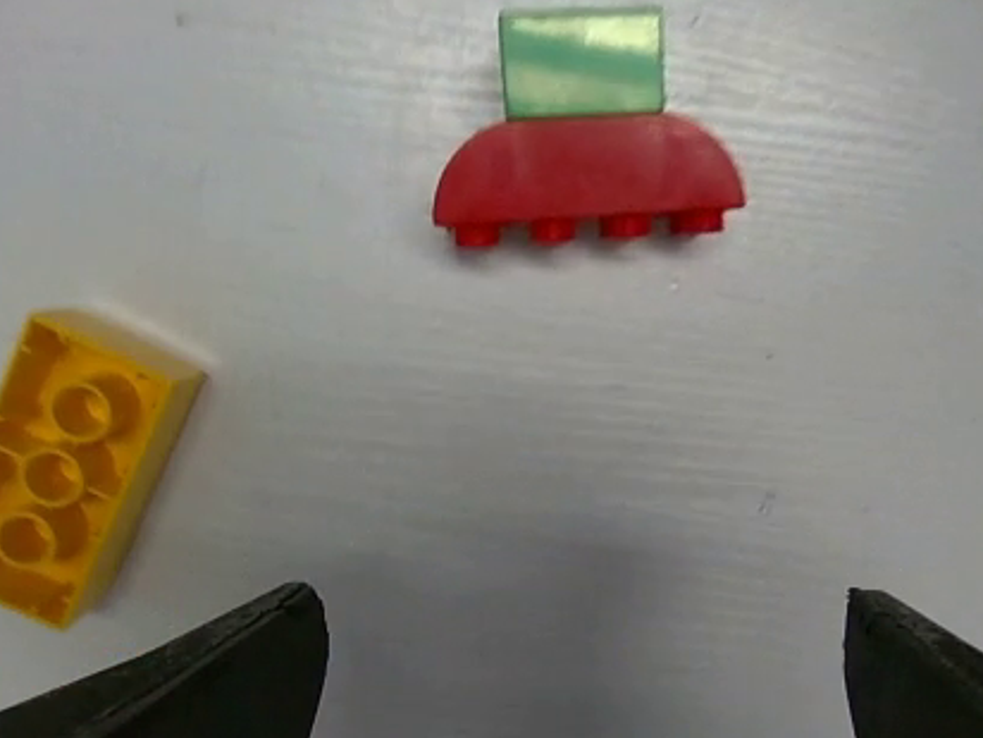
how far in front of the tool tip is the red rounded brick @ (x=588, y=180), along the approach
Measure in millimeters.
86
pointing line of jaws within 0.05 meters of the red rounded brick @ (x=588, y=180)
Yes.
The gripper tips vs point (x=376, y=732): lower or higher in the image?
Higher.
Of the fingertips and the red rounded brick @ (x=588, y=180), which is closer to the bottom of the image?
The fingertips.
